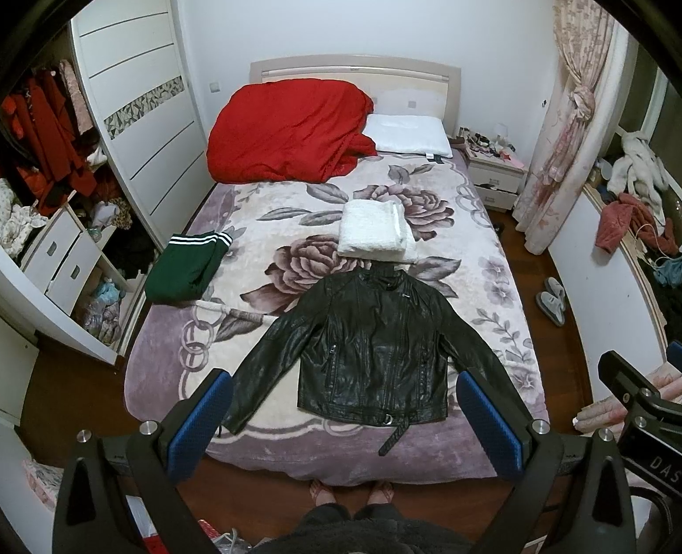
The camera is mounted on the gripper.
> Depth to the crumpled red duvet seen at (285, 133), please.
About 128.5 cm from the camera.
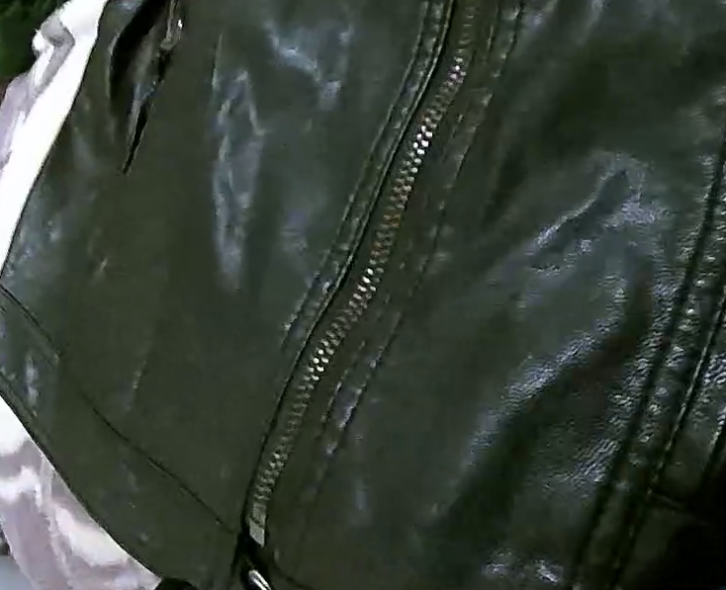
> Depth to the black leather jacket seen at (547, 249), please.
About 12.7 cm from the camera.
